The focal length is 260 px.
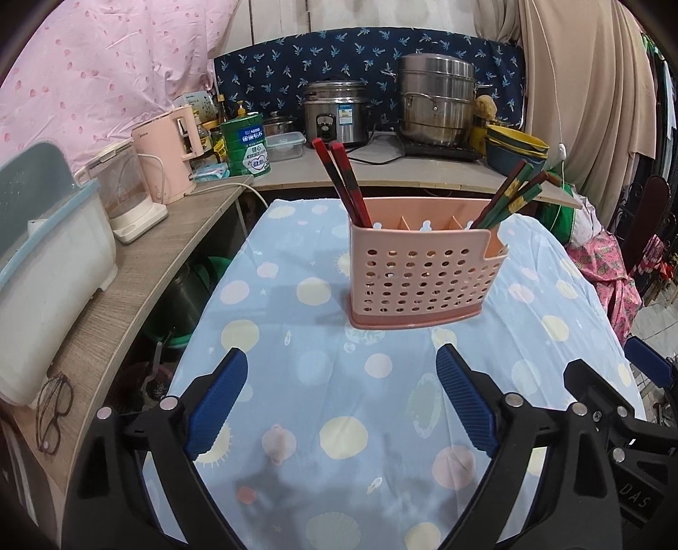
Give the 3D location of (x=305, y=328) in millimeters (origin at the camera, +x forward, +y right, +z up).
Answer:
(319, -43, -67)

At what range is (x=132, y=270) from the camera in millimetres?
363

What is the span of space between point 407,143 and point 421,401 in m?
0.795

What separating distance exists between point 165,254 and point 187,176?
32.3 centimetres

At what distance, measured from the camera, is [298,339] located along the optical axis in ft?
1.010

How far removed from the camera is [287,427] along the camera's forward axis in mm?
226

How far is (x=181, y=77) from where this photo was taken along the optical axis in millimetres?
683

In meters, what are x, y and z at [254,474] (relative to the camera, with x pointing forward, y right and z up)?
(0.186, -0.081, -0.192)

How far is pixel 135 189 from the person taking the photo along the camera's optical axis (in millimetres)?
446

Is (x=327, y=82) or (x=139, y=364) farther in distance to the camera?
(x=327, y=82)

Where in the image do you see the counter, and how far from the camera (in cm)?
(297,339), 30.8 cm

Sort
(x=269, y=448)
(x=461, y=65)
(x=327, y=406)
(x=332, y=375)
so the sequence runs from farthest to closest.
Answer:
(x=461, y=65)
(x=332, y=375)
(x=327, y=406)
(x=269, y=448)

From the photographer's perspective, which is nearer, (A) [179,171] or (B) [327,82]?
(A) [179,171]

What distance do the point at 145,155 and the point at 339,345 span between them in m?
0.622

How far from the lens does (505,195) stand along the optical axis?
194 mm

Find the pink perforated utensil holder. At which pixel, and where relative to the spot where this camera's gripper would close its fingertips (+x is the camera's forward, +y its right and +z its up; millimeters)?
(418, 271), offset (123, 79, 38)

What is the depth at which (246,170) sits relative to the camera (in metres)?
0.675

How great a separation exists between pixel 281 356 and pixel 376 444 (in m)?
0.148

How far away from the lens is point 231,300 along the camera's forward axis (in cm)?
35.8
